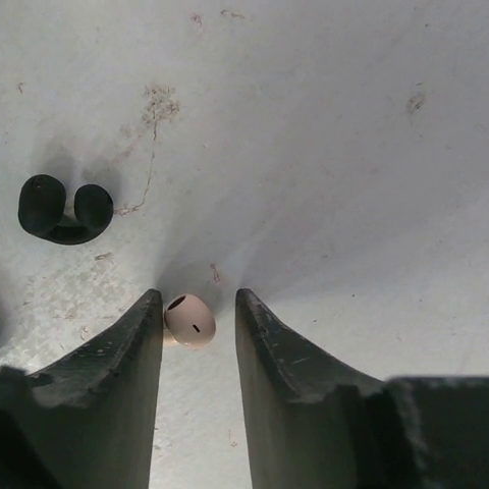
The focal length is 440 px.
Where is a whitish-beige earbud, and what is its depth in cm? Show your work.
Position in the image: (191, 323)
Edge pixels: (175, 298), (205, 344)
Size in the image = sqrt((205 - 175)^2 + (344 - 298)^2) = 55 px
True size ≈ 1.9 cm
Depth = focal length * true size / size in the image = 440 * 1.9 / 55 = 15.2 cm
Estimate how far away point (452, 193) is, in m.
0.133
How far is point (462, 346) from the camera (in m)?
0.160
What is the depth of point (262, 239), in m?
0.141
